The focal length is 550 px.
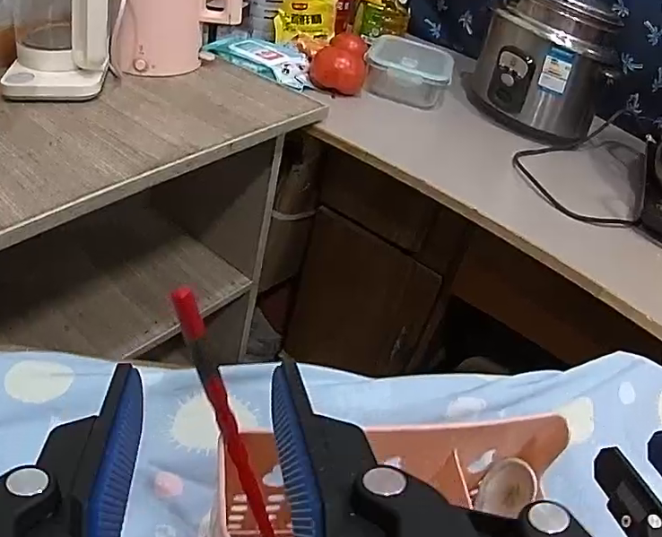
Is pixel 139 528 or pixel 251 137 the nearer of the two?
pixel 139 528

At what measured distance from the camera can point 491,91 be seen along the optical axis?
903mm

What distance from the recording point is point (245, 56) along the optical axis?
0.83 metres

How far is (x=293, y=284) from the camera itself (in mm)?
1141

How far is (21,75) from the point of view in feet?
2.01

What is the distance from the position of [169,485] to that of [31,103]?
1.745ft

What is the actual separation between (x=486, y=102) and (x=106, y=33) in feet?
2.11

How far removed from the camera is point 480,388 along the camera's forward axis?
1.480 ft

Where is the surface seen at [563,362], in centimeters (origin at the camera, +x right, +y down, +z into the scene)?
(36.2, 14.4, 78.7)

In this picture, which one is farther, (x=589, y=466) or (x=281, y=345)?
(x=281, y=345)

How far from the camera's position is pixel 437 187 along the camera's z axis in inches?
27.71

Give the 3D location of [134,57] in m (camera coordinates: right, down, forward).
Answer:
(-0.276, -0.306, 0.719)

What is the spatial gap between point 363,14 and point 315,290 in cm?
55.7

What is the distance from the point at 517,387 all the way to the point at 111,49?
27.15 inches

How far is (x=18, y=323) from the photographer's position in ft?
2.46

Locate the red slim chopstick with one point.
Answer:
(228, 423)

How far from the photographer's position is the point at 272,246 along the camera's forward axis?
3.401 feet
